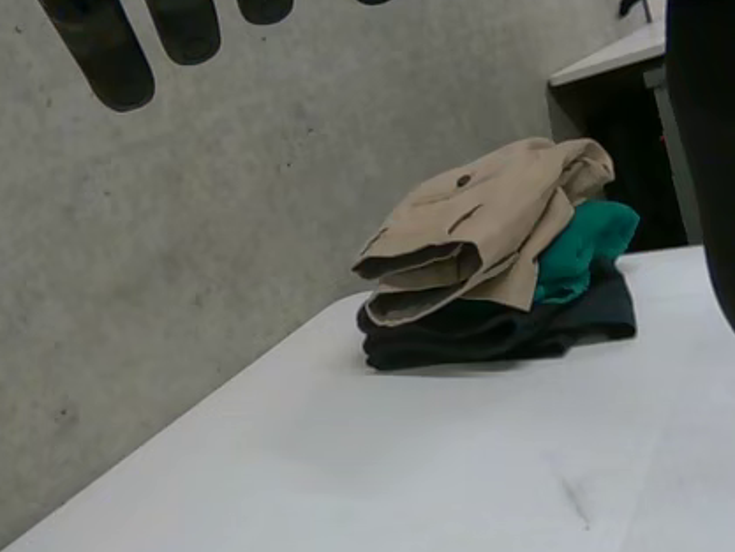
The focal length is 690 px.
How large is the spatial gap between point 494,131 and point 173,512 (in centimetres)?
111.2

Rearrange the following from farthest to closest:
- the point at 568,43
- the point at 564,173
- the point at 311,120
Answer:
the point at 568,43, the point at 311,120, the point at 564,173

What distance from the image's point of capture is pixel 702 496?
0.381m

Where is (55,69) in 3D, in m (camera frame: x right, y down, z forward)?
(-0.327, -0.217, 0.730)

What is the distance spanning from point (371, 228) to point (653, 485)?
2.479 ft

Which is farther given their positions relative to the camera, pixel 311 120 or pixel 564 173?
pixel 311 120

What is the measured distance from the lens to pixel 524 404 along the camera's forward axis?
54.3cm

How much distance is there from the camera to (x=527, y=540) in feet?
1.307

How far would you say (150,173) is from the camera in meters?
0.807

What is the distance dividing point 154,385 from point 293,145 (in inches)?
15.65

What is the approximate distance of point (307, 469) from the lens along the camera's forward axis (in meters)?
0.570

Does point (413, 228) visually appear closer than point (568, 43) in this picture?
Yes

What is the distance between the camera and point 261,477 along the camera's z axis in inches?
23.09

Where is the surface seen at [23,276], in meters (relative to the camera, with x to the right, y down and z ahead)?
(-0.334, 0.000, 0.685)

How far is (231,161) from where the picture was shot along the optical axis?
0.902 m

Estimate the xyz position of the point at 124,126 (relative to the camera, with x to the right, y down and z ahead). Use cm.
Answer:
(-27.4, -17.0, 78.7)

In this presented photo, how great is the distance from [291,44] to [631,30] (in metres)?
1.725

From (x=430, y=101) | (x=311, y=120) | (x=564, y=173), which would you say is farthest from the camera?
(x=430, y=101)

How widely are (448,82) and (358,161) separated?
358 millimetres

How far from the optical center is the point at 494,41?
152.0 cm

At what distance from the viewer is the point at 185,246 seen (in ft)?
2.743

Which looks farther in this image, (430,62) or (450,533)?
(430,62)

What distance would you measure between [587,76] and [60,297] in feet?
5.242
